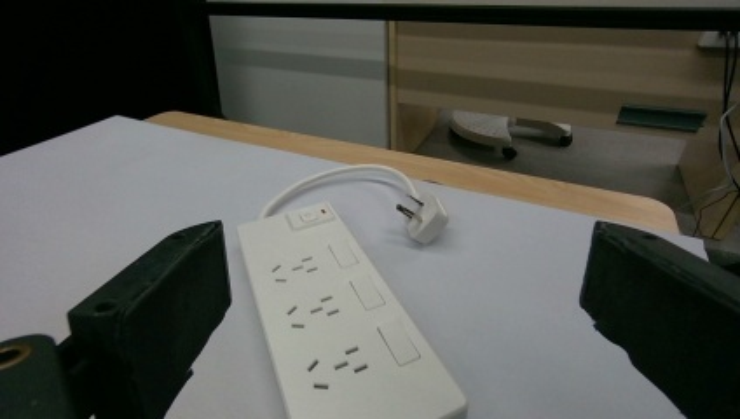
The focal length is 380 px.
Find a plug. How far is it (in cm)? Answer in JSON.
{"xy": [428, 219], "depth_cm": 31.4}
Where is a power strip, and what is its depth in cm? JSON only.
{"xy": [358, 365], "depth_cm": 20.7}
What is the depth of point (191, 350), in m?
0.076
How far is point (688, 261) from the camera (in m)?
0.072
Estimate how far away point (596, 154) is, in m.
1.787
